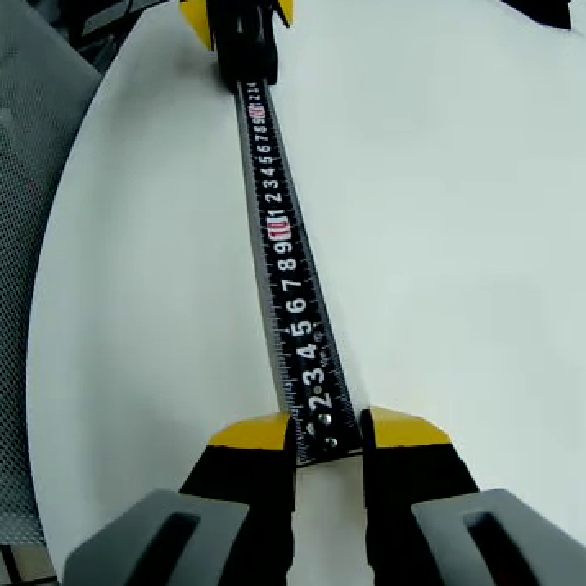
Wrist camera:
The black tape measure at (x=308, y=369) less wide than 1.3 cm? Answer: no
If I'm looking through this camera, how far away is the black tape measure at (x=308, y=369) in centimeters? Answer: It's about 12.4 cm away.
